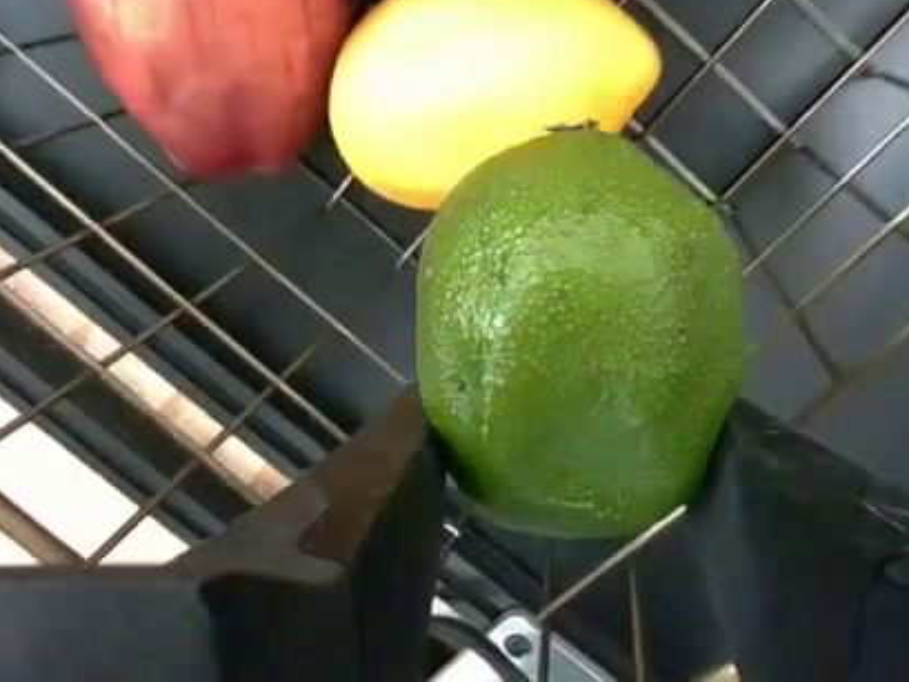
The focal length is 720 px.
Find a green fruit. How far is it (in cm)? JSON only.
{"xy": [578, 338], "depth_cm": 8.1}
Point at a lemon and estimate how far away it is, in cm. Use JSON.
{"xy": [496, 56], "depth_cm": 15.4}
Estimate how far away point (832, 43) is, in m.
0.187
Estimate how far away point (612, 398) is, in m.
0.082
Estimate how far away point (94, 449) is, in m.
0.261
